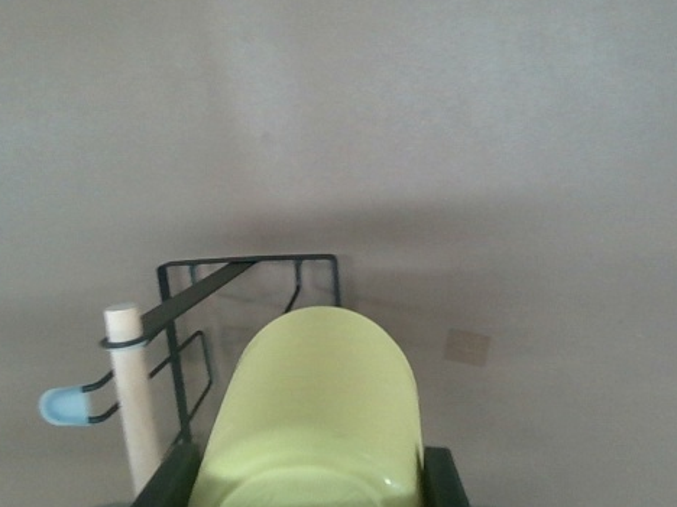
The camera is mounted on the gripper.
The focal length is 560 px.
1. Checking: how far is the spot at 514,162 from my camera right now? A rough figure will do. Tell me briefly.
The z-distance from the camera to the spot at 514,162 is 36 cm.
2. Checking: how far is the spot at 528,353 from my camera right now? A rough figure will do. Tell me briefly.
The z-distance from the camera to the spot at 528,353 is 38 cm.
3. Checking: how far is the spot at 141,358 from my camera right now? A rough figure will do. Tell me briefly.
The z-distance from the camera to the spot at 141,358 is 24 cm.
